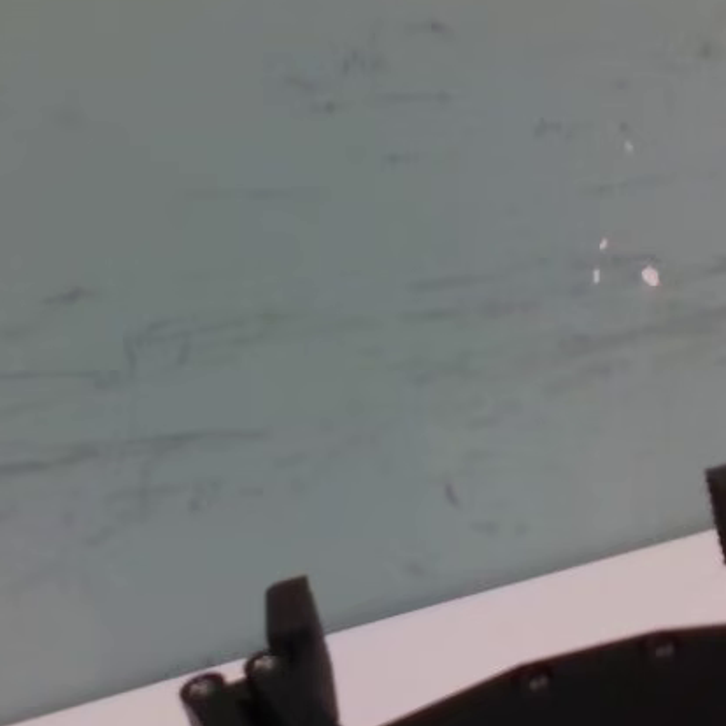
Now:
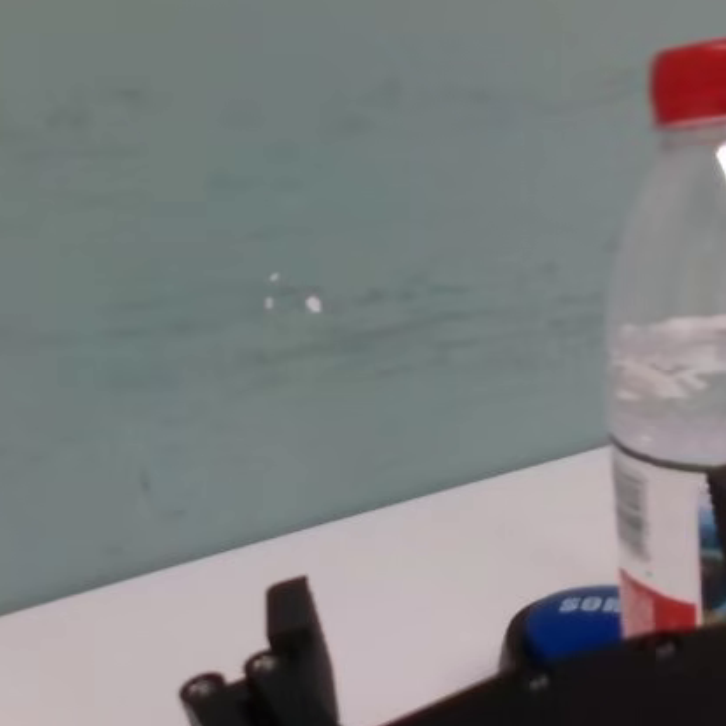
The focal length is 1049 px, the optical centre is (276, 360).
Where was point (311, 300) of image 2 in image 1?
[646, 272]
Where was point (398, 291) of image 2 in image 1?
out of view
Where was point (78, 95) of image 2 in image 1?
[376, 35]
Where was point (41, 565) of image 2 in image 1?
[333, 587]
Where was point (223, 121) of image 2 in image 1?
[543, 58]
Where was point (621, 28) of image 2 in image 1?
out of view
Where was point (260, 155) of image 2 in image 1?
[586, 97]
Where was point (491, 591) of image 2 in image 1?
out of view
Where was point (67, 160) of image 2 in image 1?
[363, 114]
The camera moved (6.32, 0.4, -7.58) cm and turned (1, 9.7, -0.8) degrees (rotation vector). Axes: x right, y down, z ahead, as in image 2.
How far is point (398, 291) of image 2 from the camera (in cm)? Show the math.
Same point in image 1: out of view, so can't triangulate
Depth by eye: about 59.2 cm
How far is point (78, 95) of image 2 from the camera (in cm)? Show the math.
Same point in image 1: (376, 35)
Lens distortion: small
Without the rotation = (376, 35) rotated by (-1, -9.7, 0.8) degrees = (202, 56)
Disparity in x = 202 - 78 = 124 px
Pixels from centre = 202 - 276 = -74 px
Depth = (focal length * move right - pixels from centre * move ahead) / disparity = (1049 * 6.32 - (-74) * (-7.58)) / 124 = (6629.68 - 560.92) / 124 = 6068.76 / 124 = 48.9 cm
